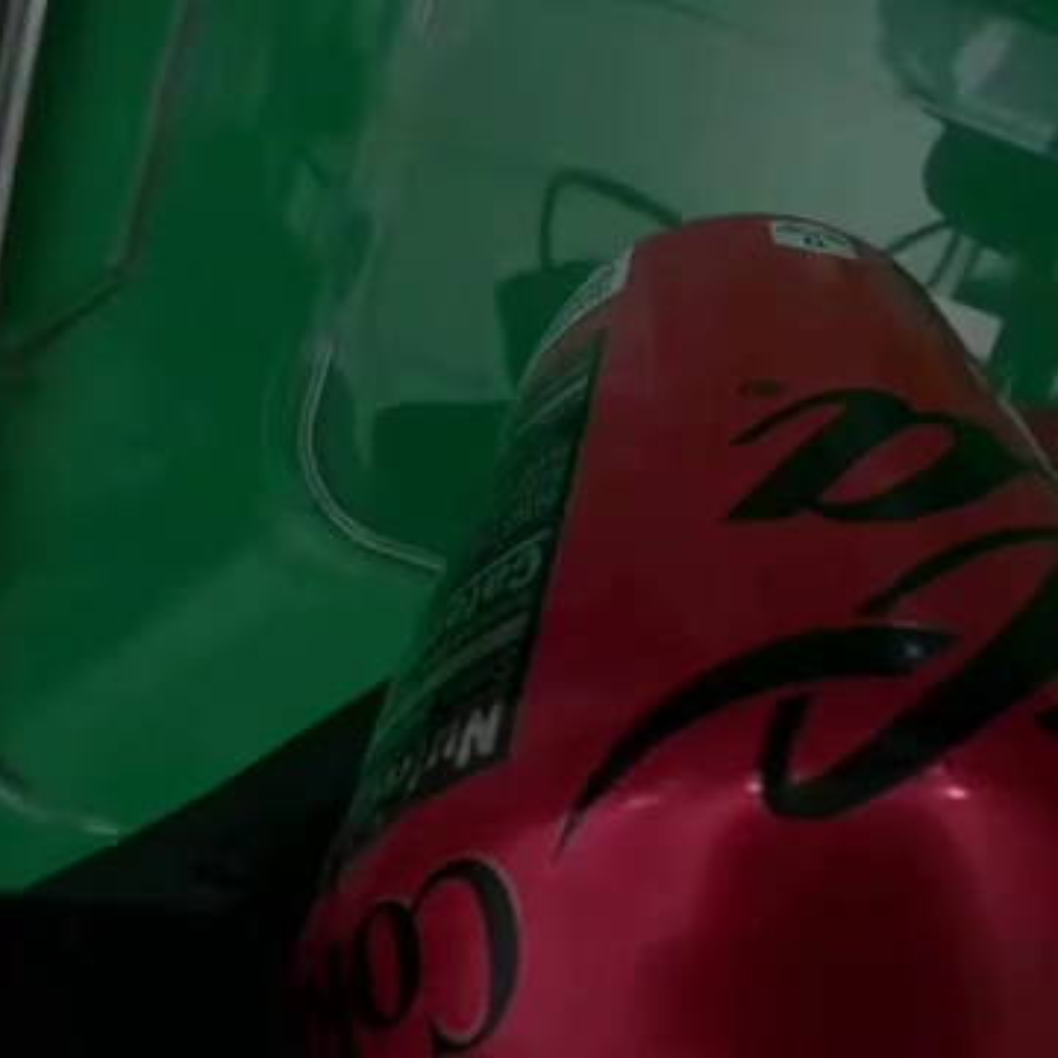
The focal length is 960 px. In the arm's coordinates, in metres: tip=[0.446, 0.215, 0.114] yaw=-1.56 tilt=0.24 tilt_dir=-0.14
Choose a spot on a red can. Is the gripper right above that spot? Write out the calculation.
Red can: pixel (806, 797)
Spot straight below the gripper: (729, 703)
Gap right in the picture: about -0.003 m
Gap up in the picture: about 0.011 m (measured parallel to the ground, though from here the point appears below the landing spot)
Picture right, in the arm's axes = (cos(yaw), sin(yaw)) = (cos(-1.56), sin(-1.56)) = (0.011, -1.000)
Picture up, in the arm's axes = (-sin(yaw), cos(yaw)) = (1.000, 0.011)
Move = gap right * picture right + gap up * picture up = -0.003 * (0.011, -1.000) + 0.011 * (1.000, 0.011) = (0.011, 0.003) m
New position = tip + move = (0.446, 0.215) + (0.011, 0.003) = (0.457, 0.218) m
Distance to move = sqrt(0.011^2 + 0.003^2) = 0.011 m
Lined up (within 0.02 m)? 0.011 < 0.02, so yes
